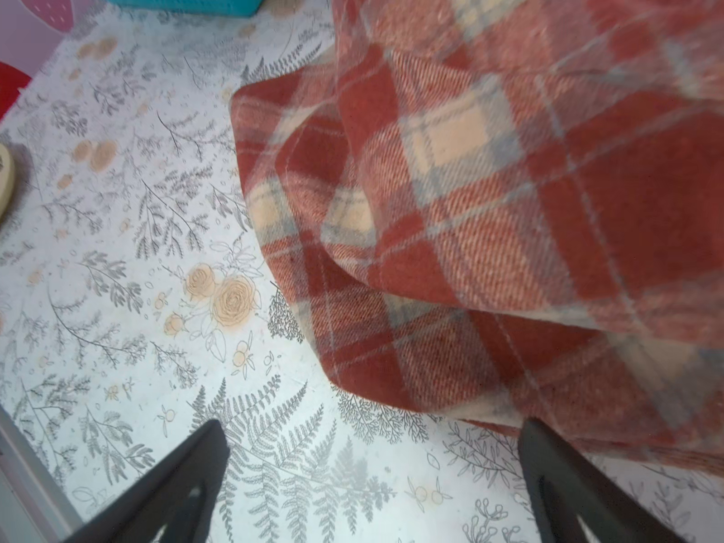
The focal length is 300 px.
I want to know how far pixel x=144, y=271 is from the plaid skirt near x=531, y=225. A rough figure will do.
317 mm

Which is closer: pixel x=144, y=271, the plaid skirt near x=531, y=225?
the plaid skirt near x=531, y=225

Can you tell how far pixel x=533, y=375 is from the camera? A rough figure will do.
137 mm

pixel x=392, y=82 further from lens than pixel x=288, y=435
no

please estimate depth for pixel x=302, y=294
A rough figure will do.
211 mm

